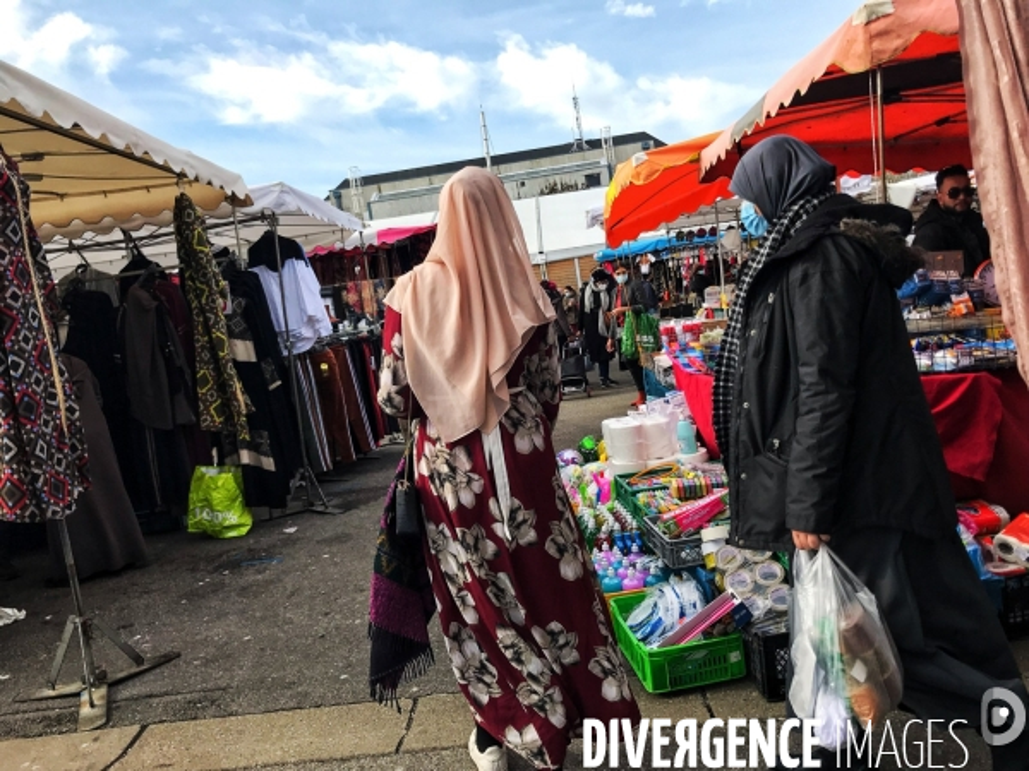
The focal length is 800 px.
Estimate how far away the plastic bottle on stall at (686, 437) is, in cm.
526.6
